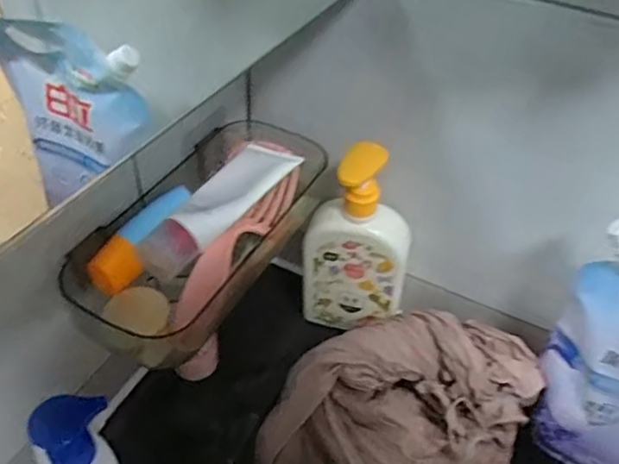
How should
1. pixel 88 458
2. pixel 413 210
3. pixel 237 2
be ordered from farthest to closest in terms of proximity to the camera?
1. pixel 413 210
2. pixel 237 2
3. pixel 88 458

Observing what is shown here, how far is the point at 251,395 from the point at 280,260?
18.1 centimetres

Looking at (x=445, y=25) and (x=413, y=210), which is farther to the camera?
(x=413, y=210)

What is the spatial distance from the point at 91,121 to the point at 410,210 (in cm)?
34.7

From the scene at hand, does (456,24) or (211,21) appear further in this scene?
(211,21)

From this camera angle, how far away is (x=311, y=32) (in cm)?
47.8

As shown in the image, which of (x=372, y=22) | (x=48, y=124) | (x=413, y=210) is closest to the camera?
(x=372, y=22)

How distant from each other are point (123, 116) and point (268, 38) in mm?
187

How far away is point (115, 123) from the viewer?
1.974ft

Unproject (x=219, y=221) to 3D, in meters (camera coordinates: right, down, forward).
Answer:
(-0.070, -0.008, 0.445)

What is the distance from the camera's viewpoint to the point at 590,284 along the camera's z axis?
0.448m

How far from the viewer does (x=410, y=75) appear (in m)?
0.456

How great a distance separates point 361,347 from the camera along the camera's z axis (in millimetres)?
551

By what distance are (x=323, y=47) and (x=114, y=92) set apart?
0.765ft

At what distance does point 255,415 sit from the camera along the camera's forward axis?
568 mm

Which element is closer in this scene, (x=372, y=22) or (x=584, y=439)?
(x=372, y=22)

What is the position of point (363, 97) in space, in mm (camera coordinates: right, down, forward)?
(47, -115, 493)

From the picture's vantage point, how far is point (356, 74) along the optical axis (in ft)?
1.574

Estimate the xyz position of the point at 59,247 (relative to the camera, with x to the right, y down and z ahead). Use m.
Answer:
(-0.177, 0.011, 0.404)

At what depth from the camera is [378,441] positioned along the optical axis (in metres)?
0.524

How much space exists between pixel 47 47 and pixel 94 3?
67 mm

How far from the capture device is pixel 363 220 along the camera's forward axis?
1.708 feet

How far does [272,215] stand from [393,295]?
0.525ft
